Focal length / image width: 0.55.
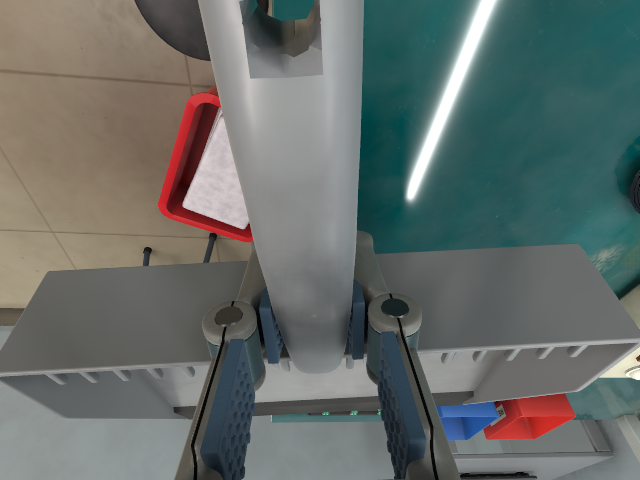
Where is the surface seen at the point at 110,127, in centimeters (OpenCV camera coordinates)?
(-61.4, -33.0, 105.7)

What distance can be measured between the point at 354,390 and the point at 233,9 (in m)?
0.277

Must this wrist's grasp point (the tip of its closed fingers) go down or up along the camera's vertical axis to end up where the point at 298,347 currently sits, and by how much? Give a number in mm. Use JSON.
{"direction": "down", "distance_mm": 19}

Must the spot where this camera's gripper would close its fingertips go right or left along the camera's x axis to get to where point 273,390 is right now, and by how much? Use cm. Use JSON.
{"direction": "left", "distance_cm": 3.2}

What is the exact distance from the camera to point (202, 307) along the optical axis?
0.147m

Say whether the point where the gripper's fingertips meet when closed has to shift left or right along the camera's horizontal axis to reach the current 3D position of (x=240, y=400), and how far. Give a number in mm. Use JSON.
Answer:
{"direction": "left", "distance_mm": 17}

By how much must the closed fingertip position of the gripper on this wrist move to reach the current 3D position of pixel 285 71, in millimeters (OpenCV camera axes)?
(-2, -36, -90)

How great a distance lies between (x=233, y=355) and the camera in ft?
0.295

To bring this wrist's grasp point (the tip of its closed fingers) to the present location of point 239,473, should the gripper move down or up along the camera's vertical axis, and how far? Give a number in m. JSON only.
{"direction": "down", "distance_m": 0.040}

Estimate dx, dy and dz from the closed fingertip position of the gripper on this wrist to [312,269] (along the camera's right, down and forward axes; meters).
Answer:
(0.001, -0.009, -0.059)

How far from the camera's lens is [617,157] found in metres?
0.289

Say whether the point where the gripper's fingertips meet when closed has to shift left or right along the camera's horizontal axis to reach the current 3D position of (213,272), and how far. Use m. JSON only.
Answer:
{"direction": "left", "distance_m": 0.045}

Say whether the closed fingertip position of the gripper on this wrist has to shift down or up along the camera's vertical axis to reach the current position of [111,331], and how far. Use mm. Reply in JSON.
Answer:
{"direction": "down", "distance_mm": 21}

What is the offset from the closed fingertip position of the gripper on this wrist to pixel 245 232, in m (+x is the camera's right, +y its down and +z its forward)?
(-0.254, -0.041, 1.104)

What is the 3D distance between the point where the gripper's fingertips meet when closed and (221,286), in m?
0.044

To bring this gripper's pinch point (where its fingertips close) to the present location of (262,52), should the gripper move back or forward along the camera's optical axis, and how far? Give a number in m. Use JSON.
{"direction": "back", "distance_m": 0.090}

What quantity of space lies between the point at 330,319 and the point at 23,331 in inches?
5.08

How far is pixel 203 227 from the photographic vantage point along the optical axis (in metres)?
1.186

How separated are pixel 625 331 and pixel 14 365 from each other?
0.227 m

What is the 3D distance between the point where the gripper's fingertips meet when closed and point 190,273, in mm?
60
